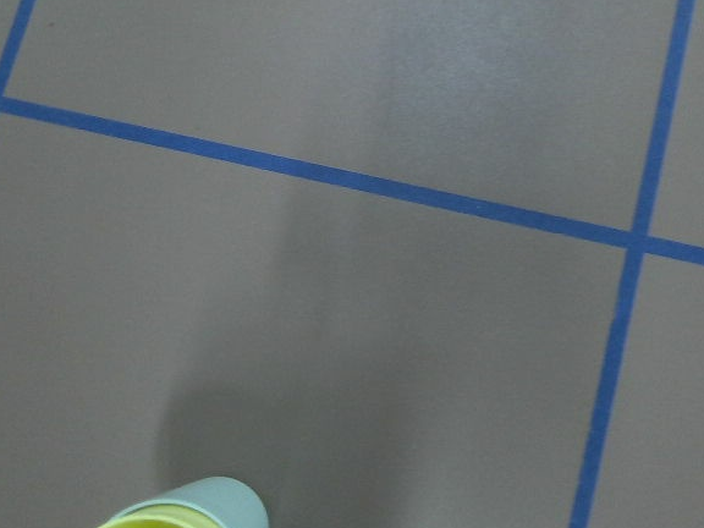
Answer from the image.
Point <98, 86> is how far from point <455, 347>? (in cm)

27.3 cm

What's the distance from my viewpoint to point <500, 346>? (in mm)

324 mm

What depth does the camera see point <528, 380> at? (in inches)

12.6 in

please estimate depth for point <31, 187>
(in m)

0.350 m

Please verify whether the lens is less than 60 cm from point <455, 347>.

yes

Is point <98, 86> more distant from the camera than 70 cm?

no

